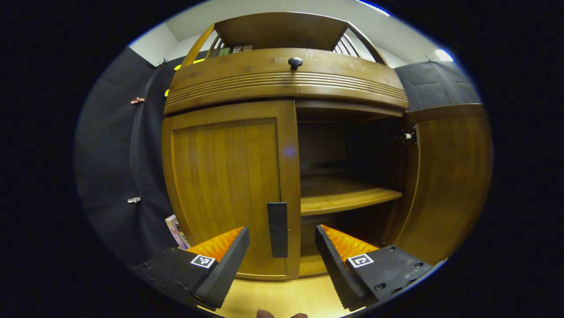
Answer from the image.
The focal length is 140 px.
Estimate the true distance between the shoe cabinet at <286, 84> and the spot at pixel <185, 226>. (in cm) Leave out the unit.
40.4
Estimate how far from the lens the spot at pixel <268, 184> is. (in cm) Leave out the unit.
24.3
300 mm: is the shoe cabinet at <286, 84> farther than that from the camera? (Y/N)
N
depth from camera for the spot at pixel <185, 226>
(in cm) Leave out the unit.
24.3
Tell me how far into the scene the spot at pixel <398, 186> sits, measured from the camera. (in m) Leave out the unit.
0.260
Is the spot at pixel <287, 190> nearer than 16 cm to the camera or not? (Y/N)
N
